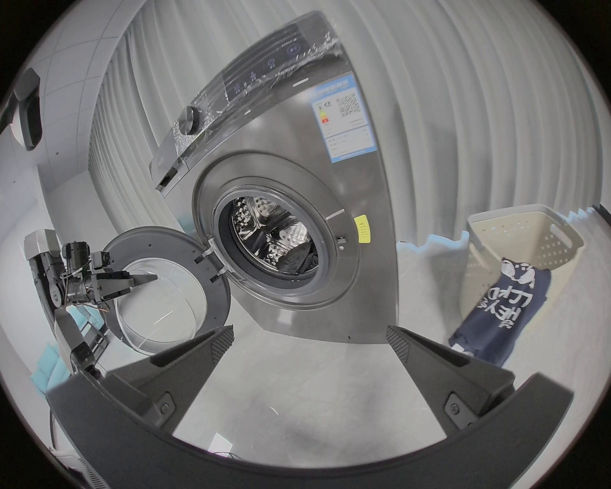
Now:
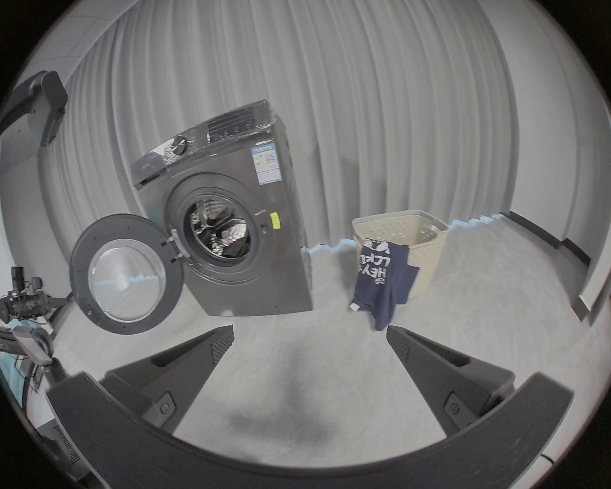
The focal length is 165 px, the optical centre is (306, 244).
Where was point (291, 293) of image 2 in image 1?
[373, 323]
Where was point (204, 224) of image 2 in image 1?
[257, 223]
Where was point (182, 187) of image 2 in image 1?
[208, 181]
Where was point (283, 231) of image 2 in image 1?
[375, 246]
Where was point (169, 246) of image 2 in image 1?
[207, 262]
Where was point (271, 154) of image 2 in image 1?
[351, 97]
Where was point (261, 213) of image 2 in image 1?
[335, 216]
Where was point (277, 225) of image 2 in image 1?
[366, 238]
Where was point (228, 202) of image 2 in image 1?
[277, 200]
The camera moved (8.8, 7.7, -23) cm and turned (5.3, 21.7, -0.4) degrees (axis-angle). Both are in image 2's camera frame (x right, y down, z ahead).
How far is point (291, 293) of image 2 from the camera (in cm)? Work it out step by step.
Match in image 1: (373, 323)
Lens distortion: too large to triangulate
Depth ≈ 69.2 cm
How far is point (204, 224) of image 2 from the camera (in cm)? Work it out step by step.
Match in image 1: (257, 223)
Lens distortion: too large to triangulate
Depth ≈ 86.4 cm
